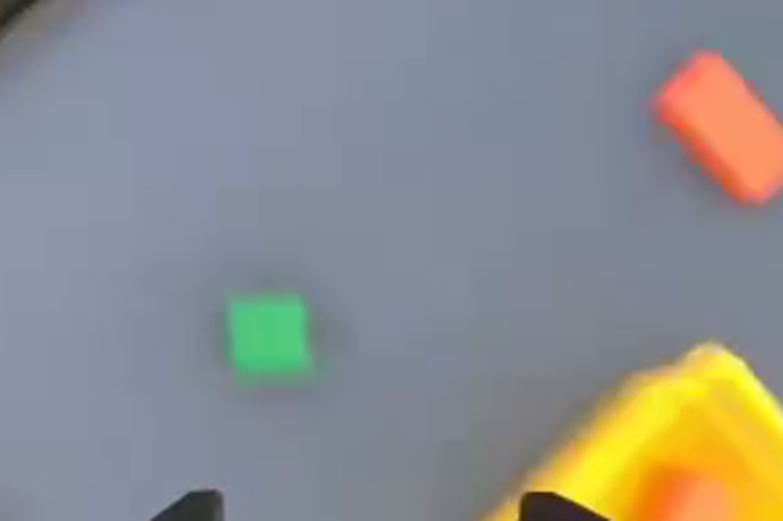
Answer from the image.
| the orange-red block at pixel (x=712, y=112) grasp width (mm) | 34 |
| length of the orange-red block at pixel (x=712, y=112) (mm) | 69 |
